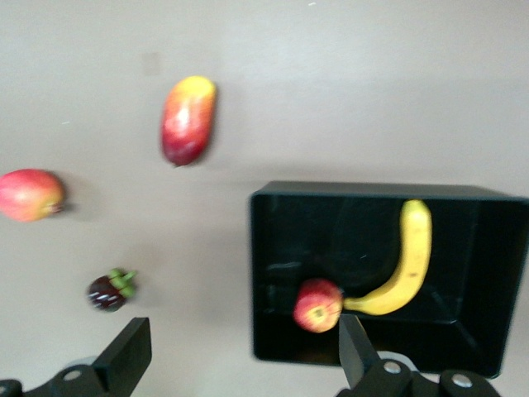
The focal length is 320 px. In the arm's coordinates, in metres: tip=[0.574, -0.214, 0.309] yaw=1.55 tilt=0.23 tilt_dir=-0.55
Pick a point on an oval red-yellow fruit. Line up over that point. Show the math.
Oval red-yellow fruit: pixel (190, 102)
Spot straight below the gripper: (284, 184)
Error right in the image ~ -0.115 m
Error up in the image ~ 0.114 m
Image right, in the arm's axes = (cos(yaw), sin(yaw)) = (cos(1.55), sin(1.55)) = (0.021, 1.000)
Image up, in the arm's axes = (-sin(yaw), cos(yaw)) = (-1.000, 0.021)
Move = error right * image right + error up * image up = -0.115 * (0.021, 1.000) + 0.114 * (-1.000, 0.021) = (-0.116, -0.113) m
New position = tip + move = (0.574, -0.214) + (-0.116, -0.113) = (0.458, -0.327) m
Distance to move = sqrt((-0.116)**2 + (-0.113)**2) = 0.162 m
Lined up before moving (within 0.02 m)? 0.162 >= 0.02, so no
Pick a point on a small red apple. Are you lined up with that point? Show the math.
Small red apple: pixel (320, 299)
Spot straight below the gripper: (284, 184)
Error right in the image ~ 0.053 m
Error up in the image ~ -0.151 m
Image right, in the arm's axes = (cos(yaw), sin(yaw)) = (cos(1.55), sin(1.55)) = (0.021, 1.000)
Image up, in the arm's axes = (-sin(yaw), cos(yaw)) = (-1.000, 0.021)
Move = error right * image right + error up * image up = 0.053 * (0.021, 1.000) + (-0.151) * (-1.000, 0.021) = (0.152, 0.050) m
New position = tip + move = (0.574, -0.214) + (0.152, 0.050) = (0.726, -0.164) m
Distance to move = sqrt(0.152**2 + 0.050**2) = 0.160 m
Lined up (within 0.02 m)? 0.160 >= 0.02, so no
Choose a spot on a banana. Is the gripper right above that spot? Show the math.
Banana: pixel (399, 289)
Spot straight below the gripper: (284, 184)
Error right in the image ~ 0.164 m
Error up in the image ~ -0.142 m
Image right, in the arm's axes = (cos(yaw), sin(yaw)) = (cos(1.55), sin(1.55)) = (0.021, 1.000)
Image up, in the arm's axes = (-sin(yaw), cos(yaw)) = (-1.000, 0.021)
Move = error right * image right + error up * image up = 0.164 * (0.021, 1.000) + (-0.142) * (-1.000, 0.021) = (0.145, 0.161) m
New position = tip + move = (0.574, -0.214) + (0.145, 0.161) = (0.719, -0.053) m
Distance to move = sqrt(0.145**2 + 0.161**2) = 0.217 m
Lined up (within 0.02 m)? 0.217 >= 0.02, so no
